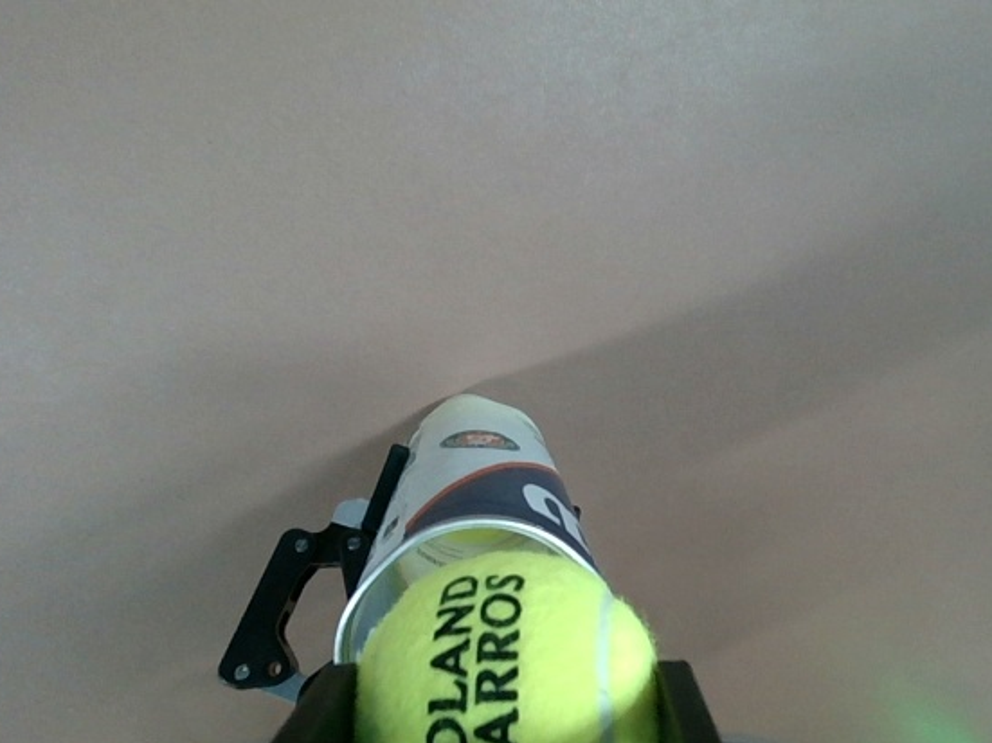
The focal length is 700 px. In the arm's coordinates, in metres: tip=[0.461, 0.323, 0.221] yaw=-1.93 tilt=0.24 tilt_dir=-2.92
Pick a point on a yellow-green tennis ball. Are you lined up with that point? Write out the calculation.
Yellow-green tennis ball: at (506, 700)
Spot straight below the gripper: (507, 687)
Error right in the picture ≈ -0.002 m
Error up in the picture ≈ 0.020 m
Picture right, in the arm's axes = (cos(yaw), sin(yaw)) = (cos(-1.93), sin(-1.93)) = (-0.352, -0.936)
Picture up, in the arm's axes = (-sin(yaw), cos(yaw)) = (0.936, -0.352)
Move = error right × picture right + error up × picture up = -0.002 × (-0.352, -0.936) + 0.020 × (0.936, -0.352) = (0.019, -0.005) m
New position = tip + move = (0.461, 0.323) + (0.019, -0.005) = (0.480, 0.318) m
Distance to move = √(0.019² + (-0.005)²) = 0.01965 m
Lined up (within 0.02 m)? 0.01965 < 0.02, so yes
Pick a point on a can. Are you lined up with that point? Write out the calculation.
Can: at (479, 486)
Spot straight below the gripper: (507, 687)
Error right in the picture ≈ -0.003 m
Error up in the picture ≈ 0.030 m
Picture right, in the arm's axes = (cos(yaw), sin(yaw)) = (cos(-1.93), sin(-1.93)) = (-0.352, -0.936)
Picture up, in the arm's axes = (-sin(yaw), cos(yaw)) = (0.936, -0.352)
Move = error right × picture right + error up × picture up = -0.003 × (-0.352, -0.936) + 0.030 × (0.936, -0.352) = (0.029, -0.008) m
New position = tip + move = (0.461, 0.323) + (0.029, -0.008) = (0.490, 0.315) m
Distance to move = √(0.029² + (-0.008)²) = 0.030 m
Lined up (within 0.02 m)? 0.030 ≥ 0.02, so no
